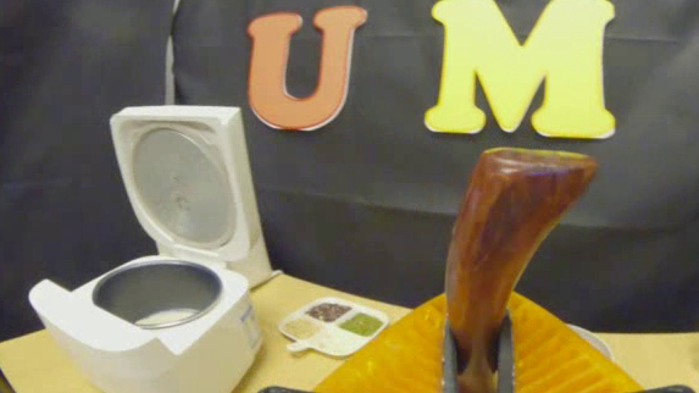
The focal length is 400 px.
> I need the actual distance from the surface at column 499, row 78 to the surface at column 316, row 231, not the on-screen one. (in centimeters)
56.7 cm.
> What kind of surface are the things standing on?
A light wood-coloured table
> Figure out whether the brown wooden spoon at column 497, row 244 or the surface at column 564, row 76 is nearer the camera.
The brown wooden spoon at column 497, row 244.
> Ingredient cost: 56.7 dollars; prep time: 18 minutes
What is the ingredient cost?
56.7 dollars
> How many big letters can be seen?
Two
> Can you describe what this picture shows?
A gripper with orange pads holds a brown wooden utensil near an open white rice cooker and a small divided dish, with a red U and a yellow M on a black backdrop.
